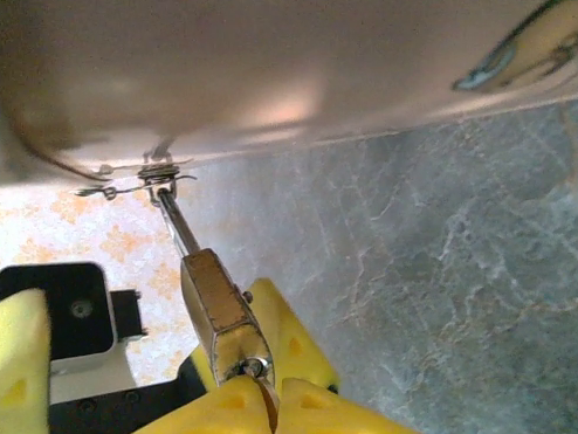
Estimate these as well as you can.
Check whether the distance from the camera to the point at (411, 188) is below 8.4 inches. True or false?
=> true
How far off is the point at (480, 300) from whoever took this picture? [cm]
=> around 9.5 centimeters
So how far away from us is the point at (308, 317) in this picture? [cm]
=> around 20.0 centimeters
